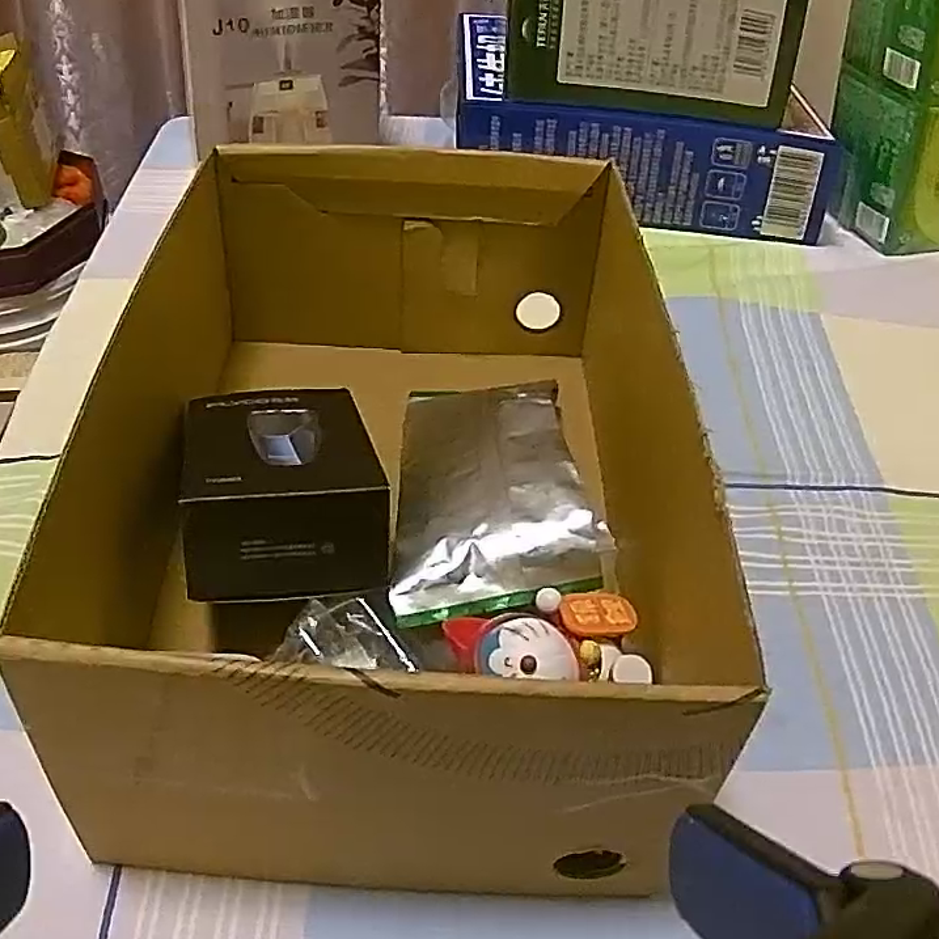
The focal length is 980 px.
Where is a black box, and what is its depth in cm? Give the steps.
Position in the image: (286, 499)
Edge pixels: (179, 499), (387, 489)
Apparent size = √((387 - 179)² + (499 - 489)²) = 208 px
Physical size ≈ 7.7 cm
Depth = focal length × physical size / apparent size = 980 × 7.7 / 208 = 36.3 cm
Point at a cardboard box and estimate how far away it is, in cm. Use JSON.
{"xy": [373, 274], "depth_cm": 52.2}
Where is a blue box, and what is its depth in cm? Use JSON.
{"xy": [693, 174], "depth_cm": 62.5}
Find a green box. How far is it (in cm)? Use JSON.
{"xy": [642, 3], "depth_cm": 53.7}
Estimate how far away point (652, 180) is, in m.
0.633
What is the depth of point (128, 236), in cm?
65.2
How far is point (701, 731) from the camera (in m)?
0.254
